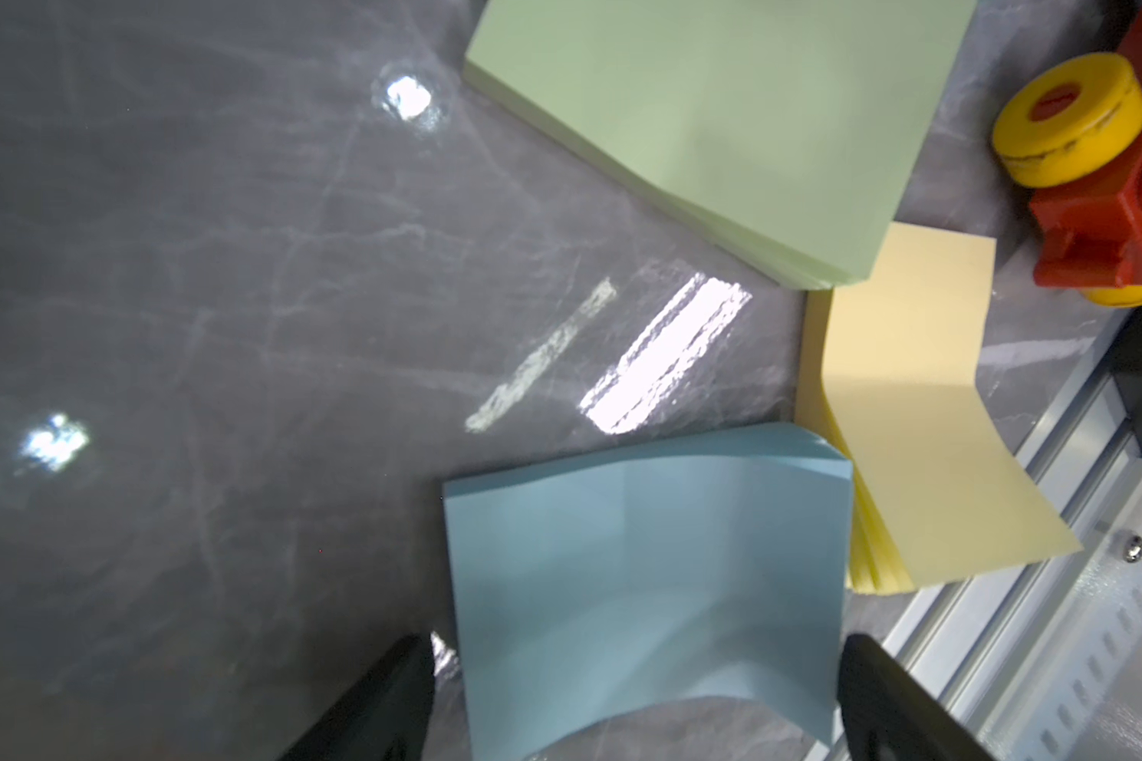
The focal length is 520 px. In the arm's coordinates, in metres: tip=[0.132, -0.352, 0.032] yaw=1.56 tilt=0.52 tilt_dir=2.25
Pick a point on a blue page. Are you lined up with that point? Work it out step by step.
Blue page: at (647, 569)
Going straight down, the gripper lands at: (624, 638)
Offset right in the picture ~ 0.005 m
Offset up in the picture ~ 0.013 m
Picture right, in the arm's axes = (cos(yaw), sin(yaw)) = (cos(1.56), sin(1.56)) = (0.011, 1.000)
Picture up, in the arm's axes = (-sin(yaw), cos(yaw)) = (-1.000, 0.011)
Move = offset right * picture right + offset up * picture up = 0.005 * (0.011, 1.000) + 0.013 * (-1.000, 0.011) = (-0.013, 0.005) m
Target = tip + move = (0.132, -0.352) + (-0.013, 0.005) = (0.119, -0.347) m
Length of the move = sqrt((-0.013)**2 + 0.005**2) = 0.014 m
Lined up (within 0.02 m)? 0.014 < 0.02, so yes
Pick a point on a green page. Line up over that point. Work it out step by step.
Green page: at (728, 58)
Going straight down, the gripper lands at: (624, 638)
Offset right in the picture ~ 0.020 m
Offset up in the picture ~ 0.101 m
Picture right, in the arm's axes = (cos(yaw), sin(yaw)) = (cos(1.56), sin(1.56)) = (0.011, 1.000)
Picture up, in the arm's axes = (-sin(yaw), cos(yaw)) = (-1.000, 0.011)
Move = offset right * picture right + offset up * picture up = 0.020 * (0.011, 1.000) + 0.101 * (-1.000, 0.011) = (-0.101, 0.021) m
Target = tip + move = (0.132, -0.352) + (-0.101, 0.021) = (0.031, -0.331) m
Length of the move = sqrt((-0.101)**2 + 0.021**2) = 0.103 m
Lined up before moving (within 0.02 m)? 0.103 >= 0.02, so no
